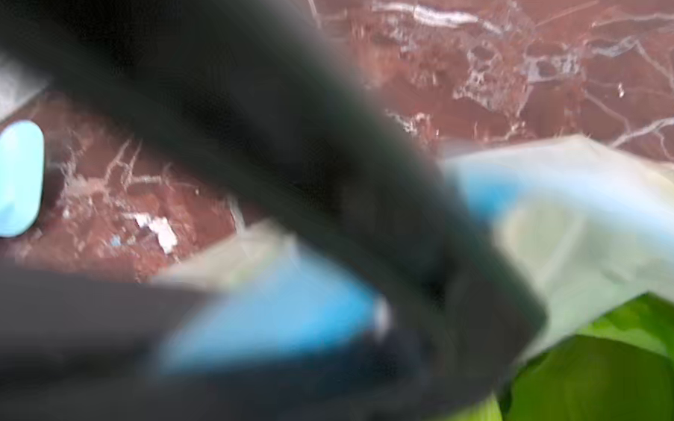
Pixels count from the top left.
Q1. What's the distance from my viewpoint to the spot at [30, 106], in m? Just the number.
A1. 0.516

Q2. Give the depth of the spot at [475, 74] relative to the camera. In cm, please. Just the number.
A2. 39.3

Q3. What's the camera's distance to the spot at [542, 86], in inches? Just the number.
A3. 14.5

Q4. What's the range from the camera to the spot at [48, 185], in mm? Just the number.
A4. 451

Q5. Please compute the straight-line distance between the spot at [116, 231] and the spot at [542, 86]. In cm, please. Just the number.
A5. 33.6

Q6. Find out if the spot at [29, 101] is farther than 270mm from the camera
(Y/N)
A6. Y

